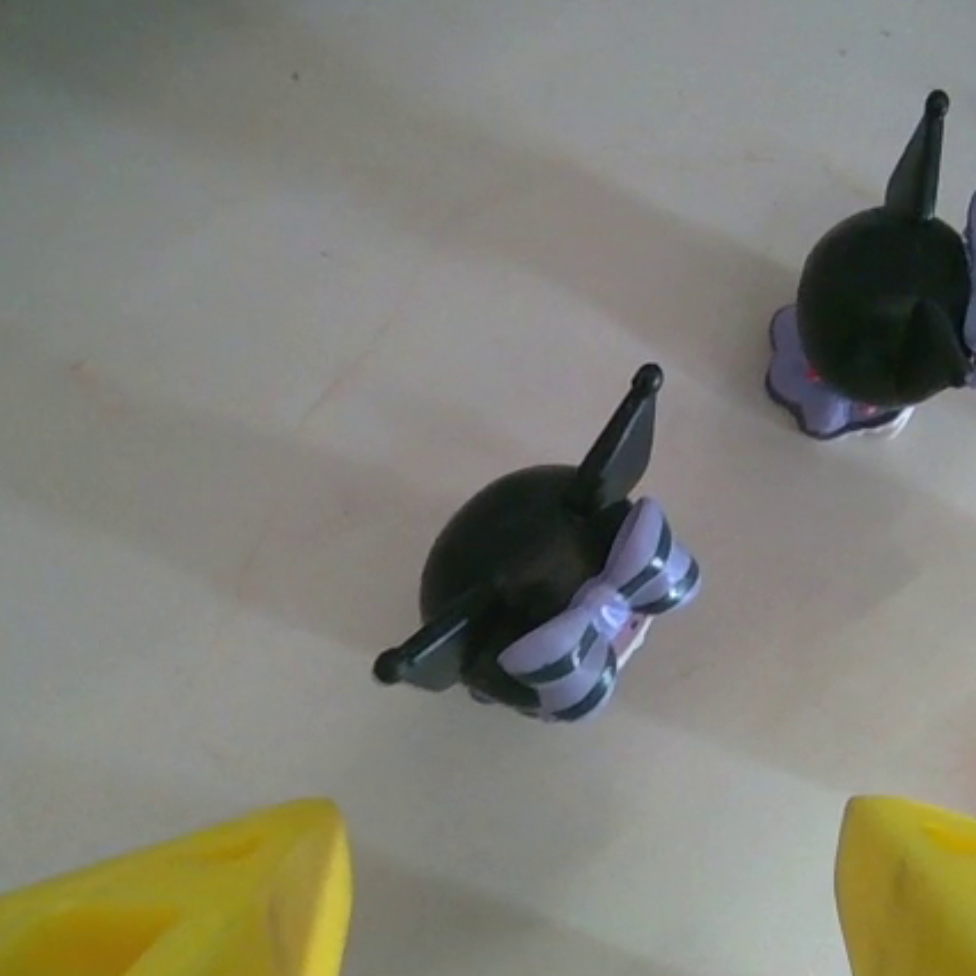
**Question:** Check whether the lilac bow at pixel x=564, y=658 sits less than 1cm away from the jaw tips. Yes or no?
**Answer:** no

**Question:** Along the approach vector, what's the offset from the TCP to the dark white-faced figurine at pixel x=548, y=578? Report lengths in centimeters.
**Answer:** 3.7cm

